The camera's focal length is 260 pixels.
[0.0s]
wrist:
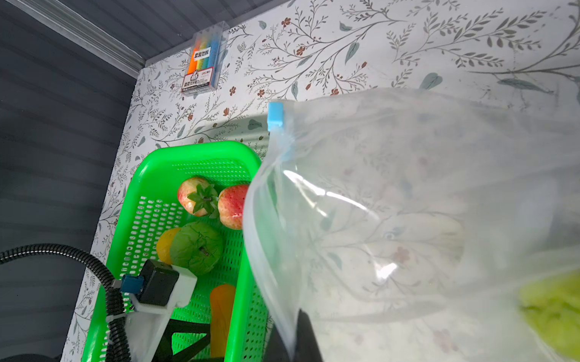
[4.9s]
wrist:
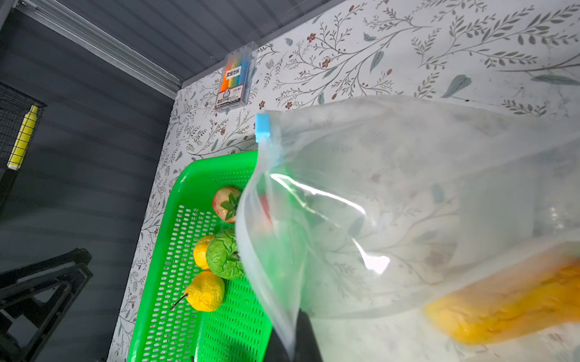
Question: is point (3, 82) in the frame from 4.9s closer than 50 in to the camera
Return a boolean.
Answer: true

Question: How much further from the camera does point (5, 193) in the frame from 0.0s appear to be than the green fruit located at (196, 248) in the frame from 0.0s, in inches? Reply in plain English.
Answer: The depth of point (5, 193) in the frame from 0.0s minus the depth of the green fruit located at (196, 248) in the frame from 0.0s comes out to 7.8 in.

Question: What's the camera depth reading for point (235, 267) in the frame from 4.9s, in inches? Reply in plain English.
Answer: Along the camera's viewing axis, point (235, 267) in the frame from 4.9s is 14.3 in out.

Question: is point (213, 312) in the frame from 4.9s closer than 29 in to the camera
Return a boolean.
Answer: true

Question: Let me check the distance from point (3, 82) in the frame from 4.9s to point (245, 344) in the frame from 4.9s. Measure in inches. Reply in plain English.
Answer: A string stretched from point (3, 82) in the frame from 4.9s to point (245, 344) in the frame from 4.9s would measure 27.6 in.

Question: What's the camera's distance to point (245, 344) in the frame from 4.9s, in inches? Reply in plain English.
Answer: Point (245, 344) in the frame from 4.9s appears at a camera distance of 14.6 in.

